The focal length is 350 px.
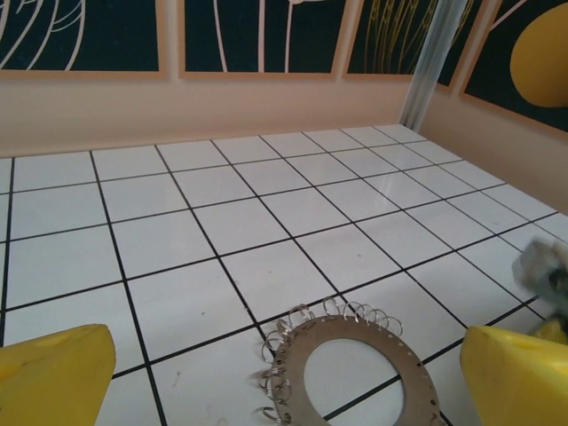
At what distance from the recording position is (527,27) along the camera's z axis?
2.175ft

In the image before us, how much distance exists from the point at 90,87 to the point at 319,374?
20.61 inches

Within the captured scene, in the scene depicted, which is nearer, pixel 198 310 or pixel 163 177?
pixel 198 310

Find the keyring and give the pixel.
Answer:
[345,329]

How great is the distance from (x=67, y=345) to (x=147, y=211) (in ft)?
1.283

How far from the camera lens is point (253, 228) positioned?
449mm

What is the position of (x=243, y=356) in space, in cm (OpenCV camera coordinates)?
(-3.3, 12.2, 30.3)

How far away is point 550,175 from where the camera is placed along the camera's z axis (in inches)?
26.19

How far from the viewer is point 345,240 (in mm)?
455

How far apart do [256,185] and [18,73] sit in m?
0.366

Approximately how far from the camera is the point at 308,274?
39.6 centimetres

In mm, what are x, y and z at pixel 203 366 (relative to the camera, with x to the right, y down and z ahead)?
(-65, 125, 290)

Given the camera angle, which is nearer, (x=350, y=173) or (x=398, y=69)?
(x=350, y=173)

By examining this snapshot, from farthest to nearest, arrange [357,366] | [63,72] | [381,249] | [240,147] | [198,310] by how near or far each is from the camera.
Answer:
[240,147] > [63,72] > [381,249] > [198,310] > [357,366]

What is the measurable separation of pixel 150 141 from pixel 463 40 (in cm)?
70.1

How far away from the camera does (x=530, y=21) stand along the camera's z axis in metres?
0.657

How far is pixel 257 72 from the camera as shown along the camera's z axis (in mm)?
654

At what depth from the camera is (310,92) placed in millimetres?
735
